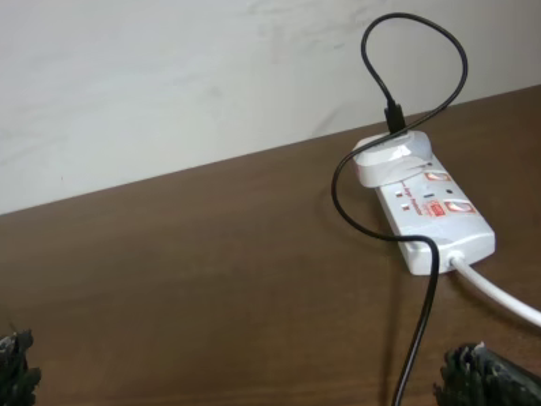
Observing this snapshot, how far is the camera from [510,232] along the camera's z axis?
36.5cm

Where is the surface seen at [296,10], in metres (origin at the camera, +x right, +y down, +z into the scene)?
(0.031, -0.234, 0.537)

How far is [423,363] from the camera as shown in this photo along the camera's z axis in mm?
283

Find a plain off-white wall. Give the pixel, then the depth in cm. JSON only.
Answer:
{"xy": [83, 64], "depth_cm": 56.3}

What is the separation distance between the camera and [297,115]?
23.80 inches

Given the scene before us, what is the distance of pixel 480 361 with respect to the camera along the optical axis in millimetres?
87

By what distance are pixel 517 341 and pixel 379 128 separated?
36.2cm

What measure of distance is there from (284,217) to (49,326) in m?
0.252

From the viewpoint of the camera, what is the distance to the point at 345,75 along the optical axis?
57.8cm

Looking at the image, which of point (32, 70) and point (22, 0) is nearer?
point (22, 0)

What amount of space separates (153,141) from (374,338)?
432 mm

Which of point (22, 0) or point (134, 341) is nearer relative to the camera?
point (134, 341)

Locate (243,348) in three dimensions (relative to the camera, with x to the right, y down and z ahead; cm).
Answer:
(-2.1, 10.7, 32.8)

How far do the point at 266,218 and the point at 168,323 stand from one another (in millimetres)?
157

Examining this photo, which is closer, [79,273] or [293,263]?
[293,263]

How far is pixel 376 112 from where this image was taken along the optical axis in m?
0.605

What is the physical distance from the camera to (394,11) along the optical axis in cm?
53.9

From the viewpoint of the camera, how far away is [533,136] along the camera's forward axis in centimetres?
47.9
